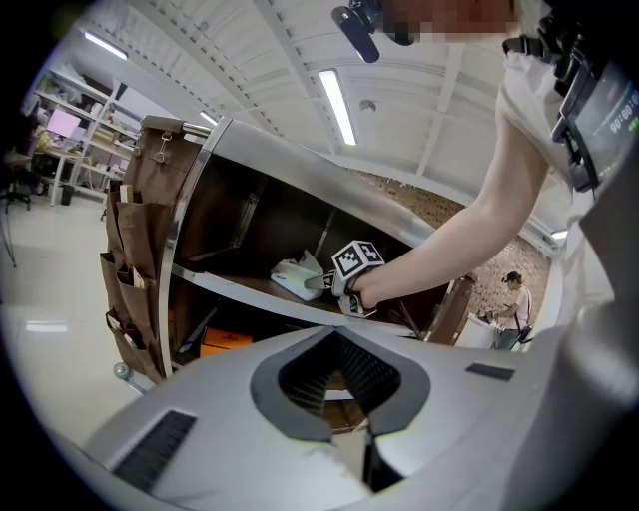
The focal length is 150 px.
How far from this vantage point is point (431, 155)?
140.7 centimetres

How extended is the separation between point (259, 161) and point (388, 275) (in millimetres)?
306

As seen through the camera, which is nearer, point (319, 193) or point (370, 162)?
point (319, 193)

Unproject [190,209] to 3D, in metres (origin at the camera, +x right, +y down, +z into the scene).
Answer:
(-0.249, -0.085, 0.222)

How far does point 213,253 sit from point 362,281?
41.3 cm

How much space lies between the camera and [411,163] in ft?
5.71

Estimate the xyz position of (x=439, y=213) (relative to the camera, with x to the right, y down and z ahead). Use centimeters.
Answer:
(152.0, -54.0, 165.4)

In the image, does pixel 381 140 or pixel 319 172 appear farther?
pixel 381 140

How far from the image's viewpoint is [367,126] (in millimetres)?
1498

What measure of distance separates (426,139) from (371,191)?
186.4 cm

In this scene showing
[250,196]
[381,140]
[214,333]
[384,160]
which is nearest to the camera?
[214,333]

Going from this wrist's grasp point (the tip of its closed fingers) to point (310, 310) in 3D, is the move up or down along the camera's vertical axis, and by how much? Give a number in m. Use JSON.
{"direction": "down", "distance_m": 0.073}

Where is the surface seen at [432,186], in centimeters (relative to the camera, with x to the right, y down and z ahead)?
(147.8, -92.5, 168.1)

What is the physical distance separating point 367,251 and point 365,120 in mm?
1995

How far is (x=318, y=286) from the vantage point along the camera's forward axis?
367 millimetres

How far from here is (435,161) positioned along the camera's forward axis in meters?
1.45

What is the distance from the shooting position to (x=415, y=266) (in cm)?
23.8

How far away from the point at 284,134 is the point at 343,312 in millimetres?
3239

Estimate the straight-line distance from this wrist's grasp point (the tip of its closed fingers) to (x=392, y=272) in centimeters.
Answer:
19.7

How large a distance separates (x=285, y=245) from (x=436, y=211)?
2018mm

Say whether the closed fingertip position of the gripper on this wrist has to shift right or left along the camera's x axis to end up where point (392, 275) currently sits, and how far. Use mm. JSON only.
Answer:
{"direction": "right", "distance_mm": 120}

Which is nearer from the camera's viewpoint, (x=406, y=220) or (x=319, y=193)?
(x=319, y=193)

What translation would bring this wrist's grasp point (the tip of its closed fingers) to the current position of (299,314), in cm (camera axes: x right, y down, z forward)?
(-6.2, 8.0, 20.5)

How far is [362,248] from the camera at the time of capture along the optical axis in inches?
12.01

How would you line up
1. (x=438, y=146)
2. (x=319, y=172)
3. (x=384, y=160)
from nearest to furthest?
(x=319, y=172), (x=438, y=146), (x=384, y=160)

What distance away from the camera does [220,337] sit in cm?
34.8

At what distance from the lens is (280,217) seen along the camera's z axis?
61.1cm
